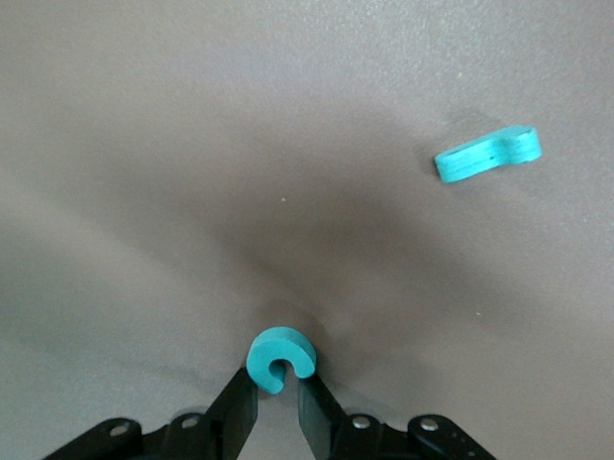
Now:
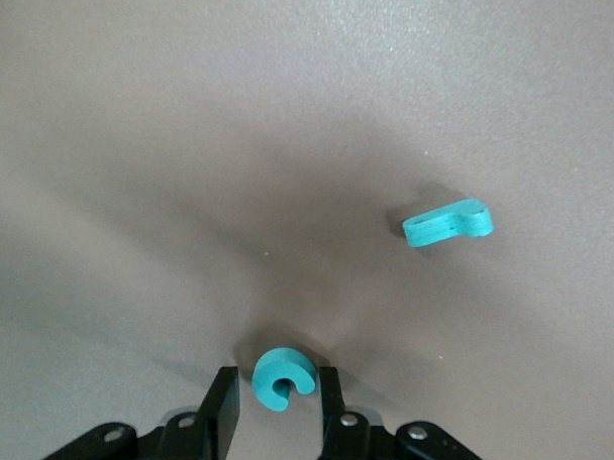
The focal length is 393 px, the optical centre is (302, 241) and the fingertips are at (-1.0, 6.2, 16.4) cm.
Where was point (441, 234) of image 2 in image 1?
[479, 166]
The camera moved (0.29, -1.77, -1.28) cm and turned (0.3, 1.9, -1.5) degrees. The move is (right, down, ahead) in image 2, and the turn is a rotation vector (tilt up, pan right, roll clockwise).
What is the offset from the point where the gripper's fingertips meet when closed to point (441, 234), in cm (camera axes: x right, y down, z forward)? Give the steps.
Same point in image 1: (479, 166)
Lens distortion: small
Without the rotation = (479, 166) rotated by (-0.3, -1.9, 1.5) degrees = (465, 174)
Shift in y = 174 - 234 = -60 px
Pixels from centre = 174 - 241 = -67 px
Depth = (focal length * move down - pixels from centre * move ahead) / shift = (393 * (-1.77) - (-67) * (-1.28)) / (-60) = (-695.61 - 85.76) / (-60) = -781.37 / (-60) = 13.0 cm
Right of the camera = (x - centre x) * depth / focal length = (441 - 302) * 13.0 / 393 = 4.6 cm
Down from the camera = (y - centre y) * depth / focal length = (234 - 241) * 13.0 / 393 = -0.2 cm
From the fingertips = (right, down, depth) - fingertips = (4.6, -0.2, 13.0) - (-1.0, 6.2, 16.4) = (5.6, -6.4, -3.4) cm
Between the fingers? no
